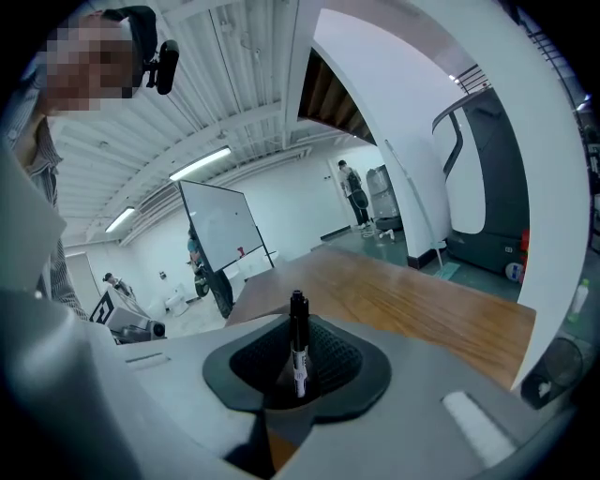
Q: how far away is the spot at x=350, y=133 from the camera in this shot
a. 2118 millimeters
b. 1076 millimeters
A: a.
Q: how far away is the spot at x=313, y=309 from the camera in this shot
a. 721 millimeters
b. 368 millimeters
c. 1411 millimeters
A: b.
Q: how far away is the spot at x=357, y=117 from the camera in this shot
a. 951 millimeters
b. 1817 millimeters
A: b.
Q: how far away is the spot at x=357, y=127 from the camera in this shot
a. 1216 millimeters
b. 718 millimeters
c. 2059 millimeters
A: c.
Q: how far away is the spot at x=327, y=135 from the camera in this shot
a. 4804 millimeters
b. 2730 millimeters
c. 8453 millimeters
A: b.
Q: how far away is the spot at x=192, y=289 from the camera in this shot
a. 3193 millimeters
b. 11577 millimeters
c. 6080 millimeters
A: a.
